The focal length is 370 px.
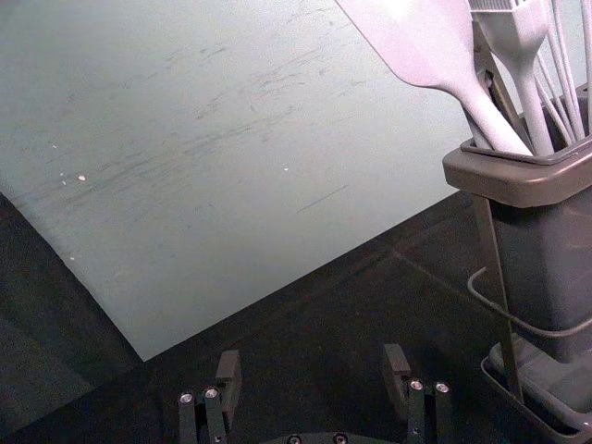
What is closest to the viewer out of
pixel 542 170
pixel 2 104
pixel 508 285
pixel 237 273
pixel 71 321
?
pixel 542 170

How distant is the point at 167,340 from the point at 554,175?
734 mm

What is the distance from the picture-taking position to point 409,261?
38.7cm

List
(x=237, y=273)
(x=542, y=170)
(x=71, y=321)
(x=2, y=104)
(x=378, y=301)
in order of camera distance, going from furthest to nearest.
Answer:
(x=237, y=273), (x=71, y=321), (x=2, y=104), (x=378, y=301), (x=542, y=170)

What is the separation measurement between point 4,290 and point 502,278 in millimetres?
630

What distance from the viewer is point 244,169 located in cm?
67.0

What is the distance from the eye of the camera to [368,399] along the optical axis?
0.884ft

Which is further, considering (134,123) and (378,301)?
(134,123)

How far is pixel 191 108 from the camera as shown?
61.1cm

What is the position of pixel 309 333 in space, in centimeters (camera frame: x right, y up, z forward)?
(1.2, -11.4, 35.4)

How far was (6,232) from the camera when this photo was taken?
1.735 feet

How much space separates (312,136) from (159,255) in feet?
1.182

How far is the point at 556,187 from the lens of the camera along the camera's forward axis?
134mm

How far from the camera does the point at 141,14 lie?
0.548 meters

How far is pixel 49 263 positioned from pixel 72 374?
0.186 m

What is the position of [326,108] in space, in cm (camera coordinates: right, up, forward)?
(5.4, 20.3, 68.7)

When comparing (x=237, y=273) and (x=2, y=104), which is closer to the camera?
(x=2, y=104)

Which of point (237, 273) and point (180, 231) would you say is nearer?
point (180, 231)

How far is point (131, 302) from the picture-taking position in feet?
2.214

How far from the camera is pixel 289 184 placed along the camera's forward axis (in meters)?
0.708

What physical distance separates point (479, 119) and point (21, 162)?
645mm

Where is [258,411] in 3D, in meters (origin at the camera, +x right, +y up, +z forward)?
(-0.031, -0.157, 0.293)

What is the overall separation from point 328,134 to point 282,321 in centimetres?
42.5
